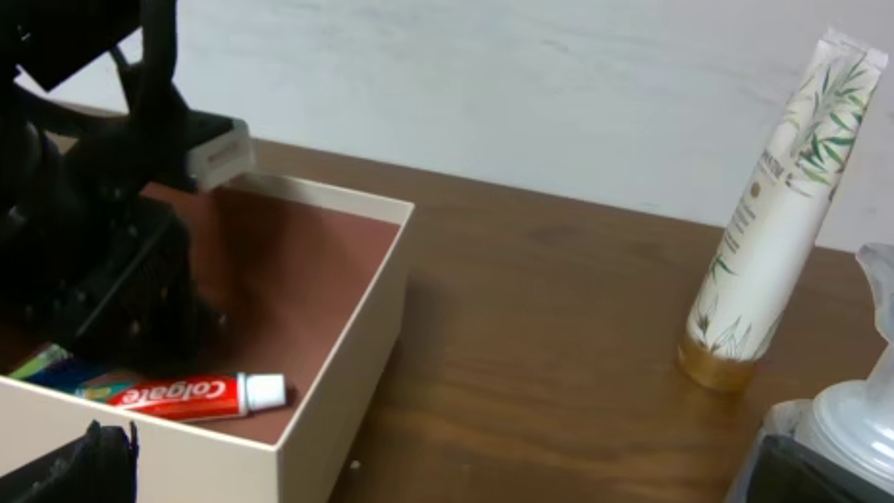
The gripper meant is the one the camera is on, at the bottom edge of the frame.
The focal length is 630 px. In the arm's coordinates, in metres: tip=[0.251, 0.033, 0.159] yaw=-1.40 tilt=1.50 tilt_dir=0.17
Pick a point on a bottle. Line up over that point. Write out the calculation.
Bottle: at (875, 426)
Spot straight below the gripper: below the picture
Gap right in the picture ≈ 0.132 m
Gap up in the picture ≈ 0.071 m
Picture right, in the arm's axes = (cos(yaw), sin(yaw)) = (cos(-1.40), sin(-1.40)) = (0.170, -0.985)
Picture up, in the arm's axes = (-sin(yaw), cos(yaw)) = (0.985, 0.170)
Move = gap right × picture right + gap up × picture up = 0.132 × (0.170, -0.985) + 0.071 × (0.985, 0.170) = (0.092, -0.118) m
Goal = tip + move = (0.251, 0.033) + (0.092, -0.118) = (0.343, -0.085) m
Distance to move = √(0.092² + (-0.118)²) = 0.150 m
Lined up before the move (within 0.02 m)? 0.150 ≥ 0.02, so no
